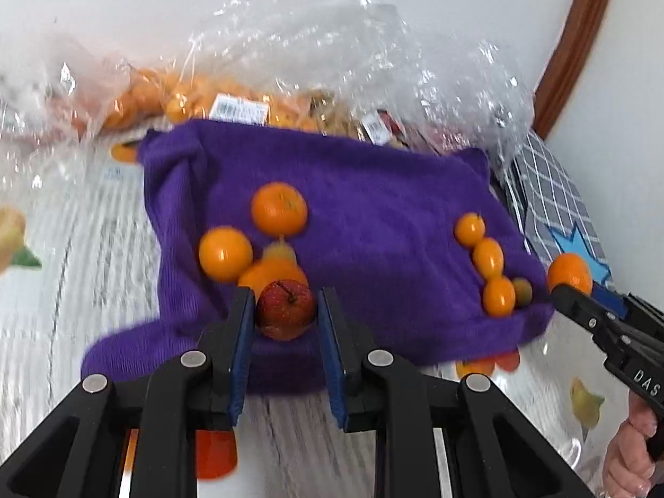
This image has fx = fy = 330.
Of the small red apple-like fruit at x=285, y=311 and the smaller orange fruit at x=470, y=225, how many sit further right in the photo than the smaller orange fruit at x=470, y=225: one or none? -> None
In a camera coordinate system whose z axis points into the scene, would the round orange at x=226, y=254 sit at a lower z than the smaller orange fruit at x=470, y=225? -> Yes
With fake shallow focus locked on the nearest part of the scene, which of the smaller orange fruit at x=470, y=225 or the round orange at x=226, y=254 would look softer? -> The smaller orange fruit
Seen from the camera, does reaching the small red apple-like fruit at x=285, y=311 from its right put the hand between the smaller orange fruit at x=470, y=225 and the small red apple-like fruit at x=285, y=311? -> Yes
